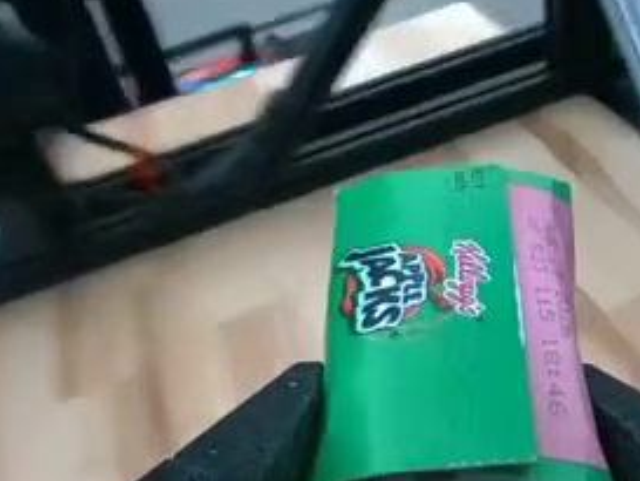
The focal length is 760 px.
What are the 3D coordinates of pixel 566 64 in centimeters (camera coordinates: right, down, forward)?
(15.9, -11.4, 48.4)

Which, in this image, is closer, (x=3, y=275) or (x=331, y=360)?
(x=331, y=360)

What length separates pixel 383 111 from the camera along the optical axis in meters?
0.52

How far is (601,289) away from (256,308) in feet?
0.59

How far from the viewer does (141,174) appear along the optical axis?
482 mm

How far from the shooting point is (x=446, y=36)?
1.923 ft

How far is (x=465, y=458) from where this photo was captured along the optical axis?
0.255ft

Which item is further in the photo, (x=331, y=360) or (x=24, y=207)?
(x=24, y=207)

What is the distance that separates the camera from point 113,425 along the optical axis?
1.218 ft

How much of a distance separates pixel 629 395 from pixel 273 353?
304 mm

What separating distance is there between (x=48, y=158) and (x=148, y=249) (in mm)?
78

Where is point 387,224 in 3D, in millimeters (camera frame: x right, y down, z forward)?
(10, -2, 108)

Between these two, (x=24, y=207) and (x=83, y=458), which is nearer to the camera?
(x=83, y=458)

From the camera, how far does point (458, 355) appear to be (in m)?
0.09

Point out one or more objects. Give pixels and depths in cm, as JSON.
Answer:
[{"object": "printed green carton", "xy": [444, 341], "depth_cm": 9.0}]

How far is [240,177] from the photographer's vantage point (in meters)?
0.47

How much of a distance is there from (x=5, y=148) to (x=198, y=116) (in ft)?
0.57

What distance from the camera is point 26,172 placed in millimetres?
432
